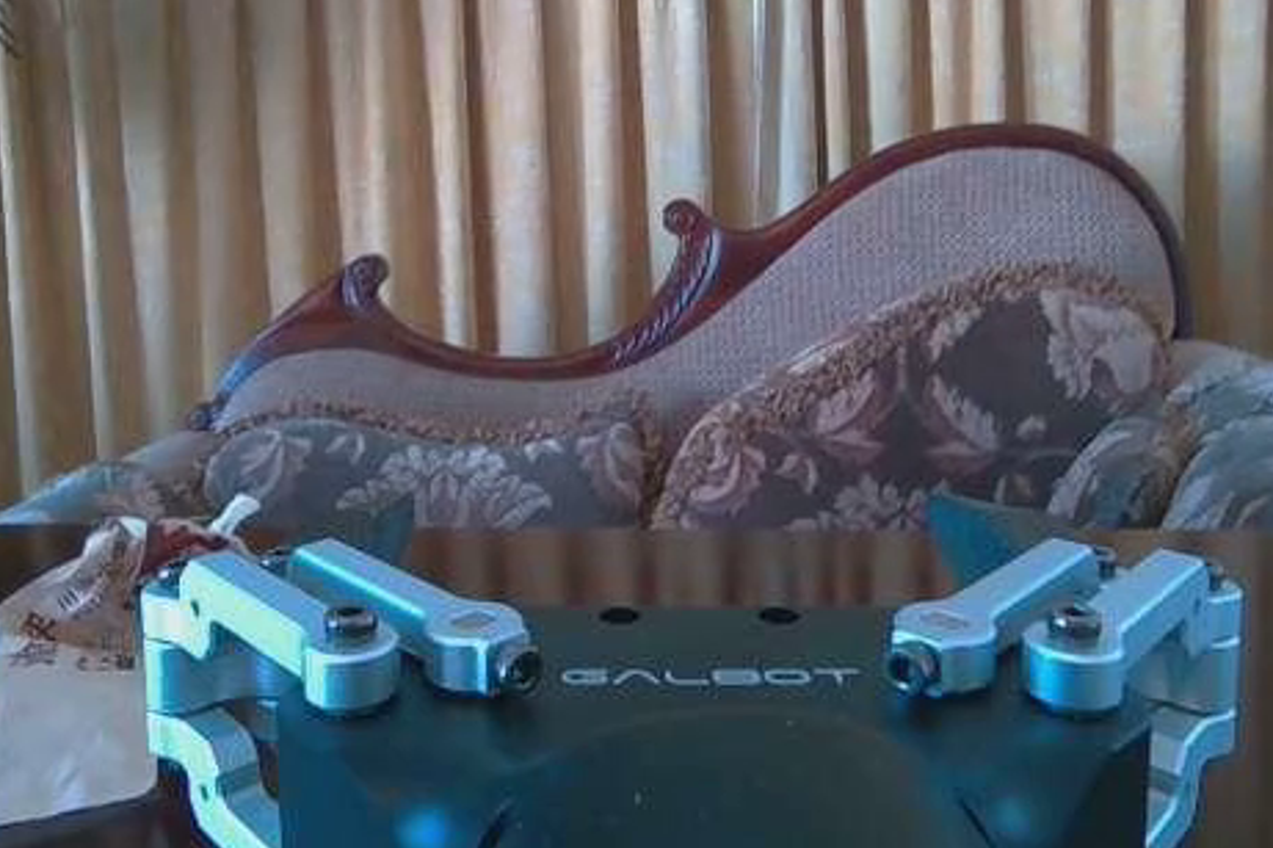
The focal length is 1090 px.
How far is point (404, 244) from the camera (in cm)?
245.0
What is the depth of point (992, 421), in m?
1.496
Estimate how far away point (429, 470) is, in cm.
164.1
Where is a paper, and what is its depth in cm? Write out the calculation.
Location: (53, 669)
Endpoints: (34, 818), (127, 517)
Apparent size = sqrt((127 - 34)^2 + (818 - 517)^2) = 315 px
Real size ≈ 12.8 cm
Depth = focal length * real size / apparent size = 1090 * 12.8 / 315 = 44.3 cm
